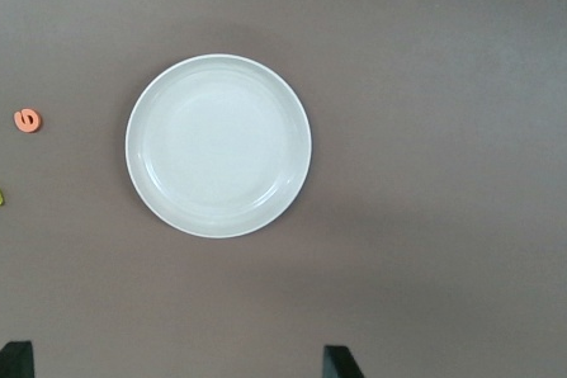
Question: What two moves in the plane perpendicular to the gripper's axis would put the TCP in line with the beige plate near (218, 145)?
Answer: Go 1.9 cm right and 5.0 cm up.

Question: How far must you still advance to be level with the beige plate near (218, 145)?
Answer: Still 38.7 cm.

